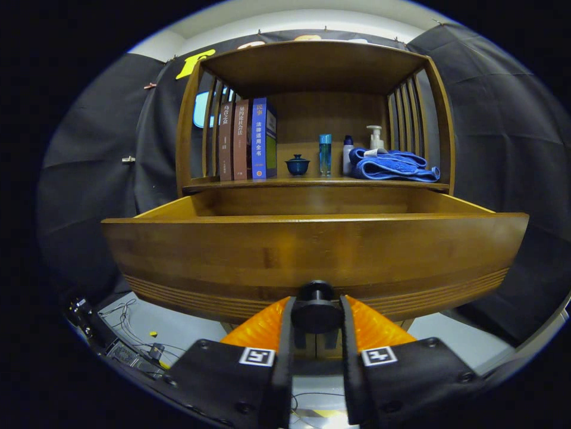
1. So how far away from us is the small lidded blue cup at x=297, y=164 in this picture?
19.7 in.
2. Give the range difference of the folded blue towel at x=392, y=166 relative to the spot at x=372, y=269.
7.3 in.
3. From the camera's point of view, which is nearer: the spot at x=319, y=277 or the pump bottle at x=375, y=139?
The spot at x=319, y=277.
